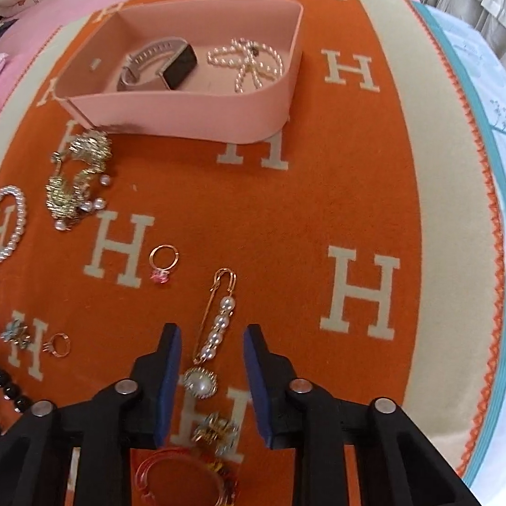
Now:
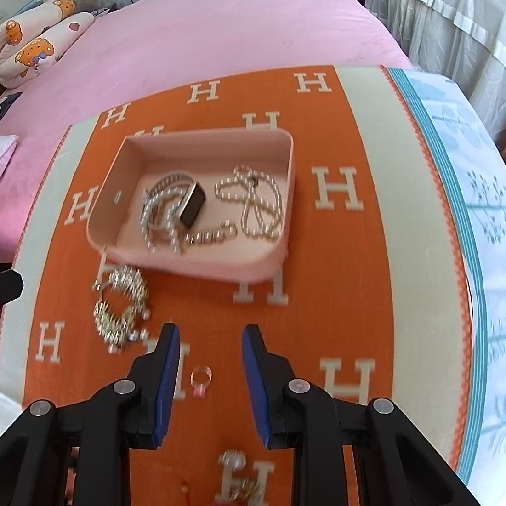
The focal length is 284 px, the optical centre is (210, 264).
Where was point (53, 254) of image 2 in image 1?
[18, 137]
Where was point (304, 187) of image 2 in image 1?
[312, 63]
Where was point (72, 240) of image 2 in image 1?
[40, 120]
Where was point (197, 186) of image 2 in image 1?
[188, 47]
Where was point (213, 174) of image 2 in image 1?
[207, 45]
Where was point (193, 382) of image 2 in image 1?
[153, 264]
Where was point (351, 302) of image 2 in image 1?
[369, 180]
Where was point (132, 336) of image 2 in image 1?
[84, 206]
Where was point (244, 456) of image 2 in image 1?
[214, 379]
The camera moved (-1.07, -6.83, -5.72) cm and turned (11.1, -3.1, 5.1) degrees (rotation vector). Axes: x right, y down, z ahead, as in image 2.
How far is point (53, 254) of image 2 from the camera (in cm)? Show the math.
In image 1: (18, 137)
Lens distortion: too large to triangulate
Depth ≈ 36.2 cm
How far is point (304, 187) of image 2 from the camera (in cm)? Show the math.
In image 1: (312, 63)
Lens distortion: too large to triangulate
Depth ≈ 28.1 cm
